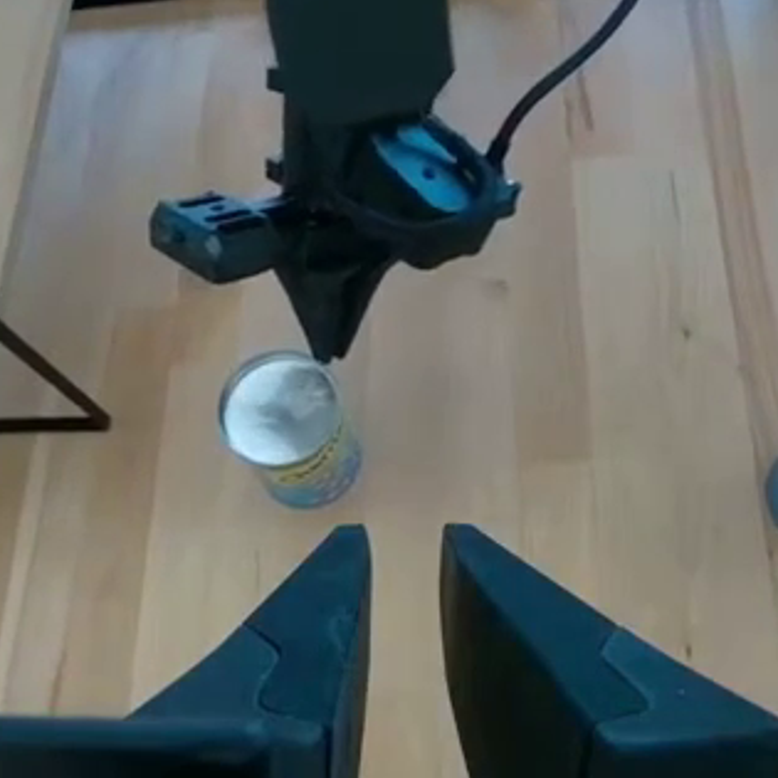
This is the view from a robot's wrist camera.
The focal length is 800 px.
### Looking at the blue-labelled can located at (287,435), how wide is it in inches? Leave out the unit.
2.4

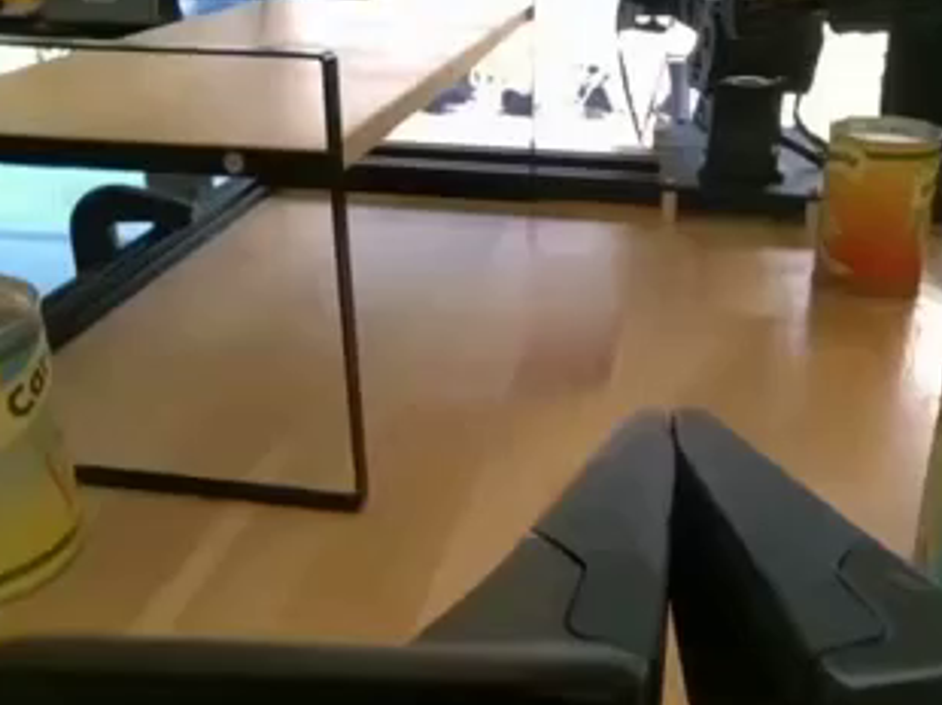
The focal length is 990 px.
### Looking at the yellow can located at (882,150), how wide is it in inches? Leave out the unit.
2.4

